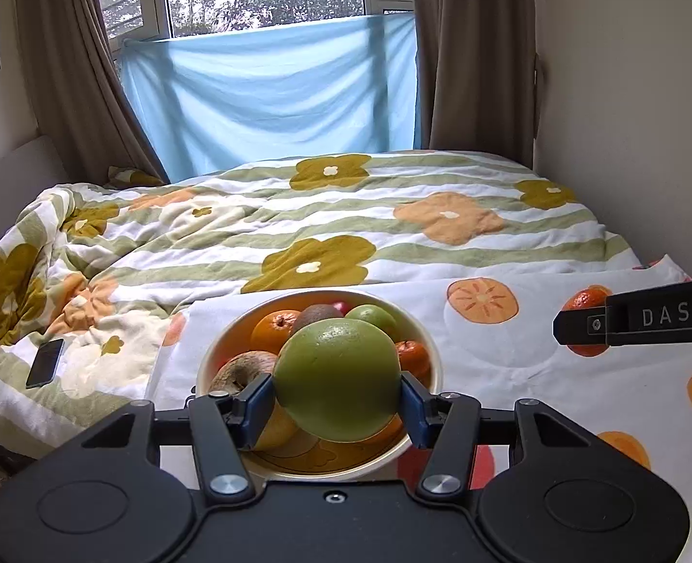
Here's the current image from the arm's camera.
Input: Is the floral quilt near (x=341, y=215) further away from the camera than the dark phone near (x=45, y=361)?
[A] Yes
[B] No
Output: [A]
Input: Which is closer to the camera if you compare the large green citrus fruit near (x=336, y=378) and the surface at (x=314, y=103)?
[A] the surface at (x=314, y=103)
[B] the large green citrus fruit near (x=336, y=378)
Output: [B]
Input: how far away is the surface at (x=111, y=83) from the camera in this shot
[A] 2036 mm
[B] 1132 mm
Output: [B]
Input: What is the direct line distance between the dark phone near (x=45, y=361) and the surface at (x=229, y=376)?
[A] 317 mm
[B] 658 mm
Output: [B]
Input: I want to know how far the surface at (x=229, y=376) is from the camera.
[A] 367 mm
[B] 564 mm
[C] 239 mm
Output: [C]
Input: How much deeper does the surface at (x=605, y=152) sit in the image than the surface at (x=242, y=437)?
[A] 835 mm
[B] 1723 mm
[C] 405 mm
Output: [A]
